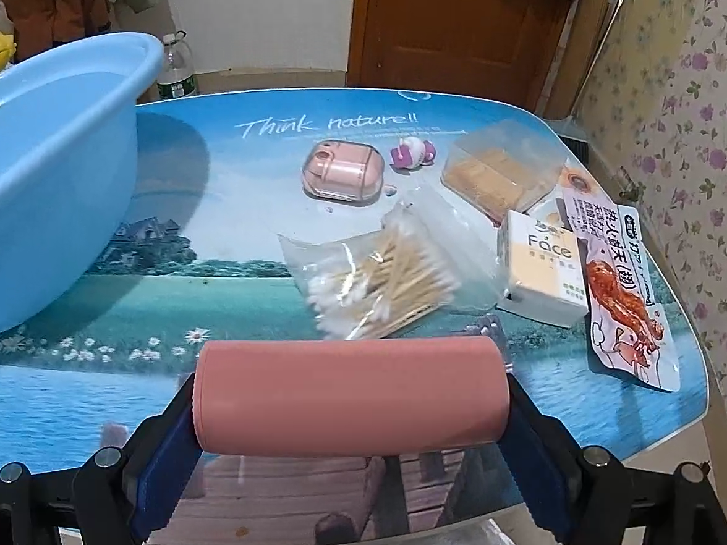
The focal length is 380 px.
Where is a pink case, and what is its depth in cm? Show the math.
Pixel: (344, 172)
Endpoints: (303, 166), (383, 176)
Size in the image = sqrt((383 - 303)^2 + (176 - 166)^2) = 81 px
Actual size: about 4.8 cm
Distance from the camera = focal length * actual size / size in the image = 380 * 4.8 / 81 = 22.5 cm
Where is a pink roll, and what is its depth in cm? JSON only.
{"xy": [405, 395], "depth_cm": 9.4}
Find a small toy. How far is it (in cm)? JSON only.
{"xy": [415, 152], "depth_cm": 24.7}
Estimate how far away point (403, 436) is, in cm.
9.3
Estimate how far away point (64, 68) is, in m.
0.205
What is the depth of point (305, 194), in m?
0.236
